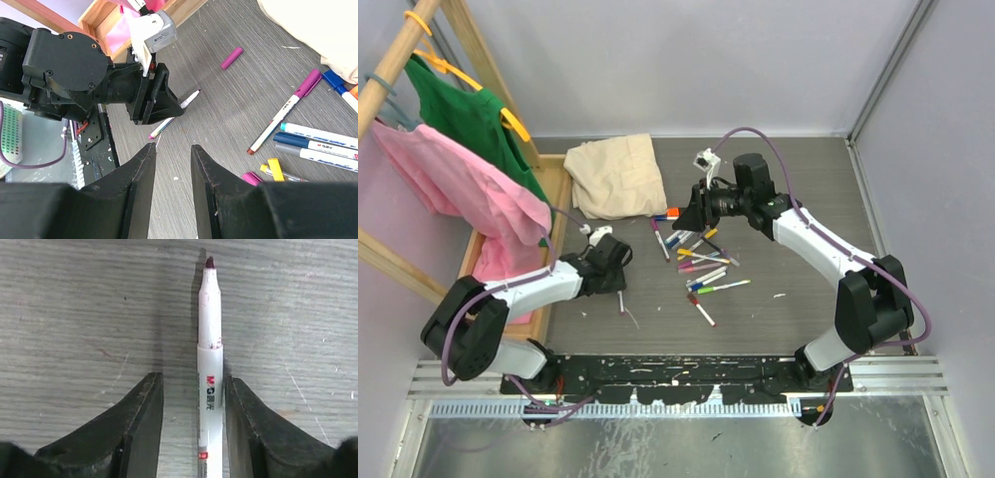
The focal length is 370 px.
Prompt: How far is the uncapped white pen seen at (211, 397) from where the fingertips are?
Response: 1.0 cm.

